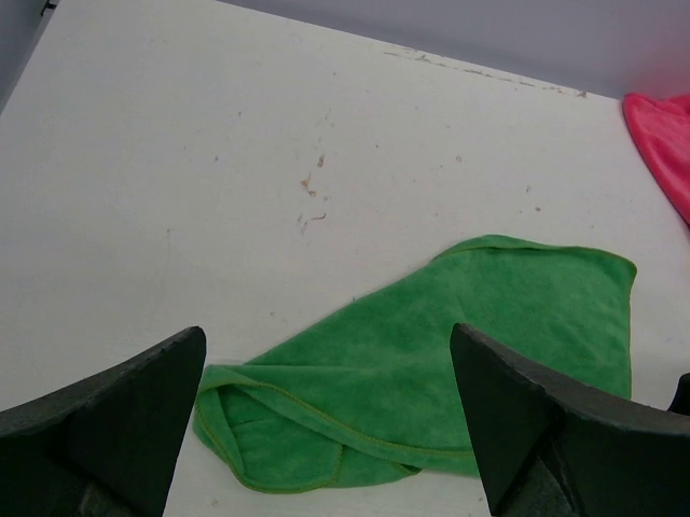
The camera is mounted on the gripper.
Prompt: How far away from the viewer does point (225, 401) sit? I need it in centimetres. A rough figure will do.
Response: Maybe 33 centimetres.

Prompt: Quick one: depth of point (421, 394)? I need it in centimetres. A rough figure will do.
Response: 35 centimetres.

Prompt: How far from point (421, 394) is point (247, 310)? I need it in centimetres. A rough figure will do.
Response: 17 centimetres

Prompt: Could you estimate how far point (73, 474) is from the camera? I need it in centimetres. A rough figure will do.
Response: About 8 centimetres from the camera.

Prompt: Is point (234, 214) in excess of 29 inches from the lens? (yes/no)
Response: no

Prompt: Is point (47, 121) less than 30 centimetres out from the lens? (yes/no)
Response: no

